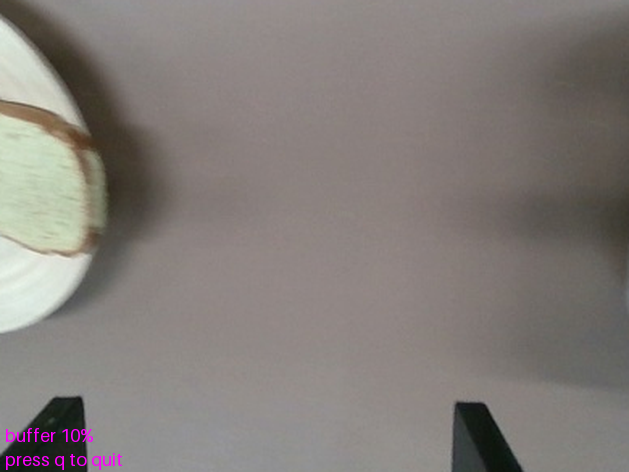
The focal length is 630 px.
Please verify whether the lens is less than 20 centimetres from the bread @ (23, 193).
No
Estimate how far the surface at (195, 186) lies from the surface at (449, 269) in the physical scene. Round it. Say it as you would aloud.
Twenty centimetres
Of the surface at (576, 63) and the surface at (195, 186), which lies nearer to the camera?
The surface at (576, 63)
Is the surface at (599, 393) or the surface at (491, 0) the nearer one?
The surface at (491, 0)
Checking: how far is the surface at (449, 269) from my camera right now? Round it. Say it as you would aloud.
Forty-seven centimetres
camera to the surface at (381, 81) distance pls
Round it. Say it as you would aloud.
Forty-two centimetres
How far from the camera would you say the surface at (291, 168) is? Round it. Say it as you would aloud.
Forty-six centimetres
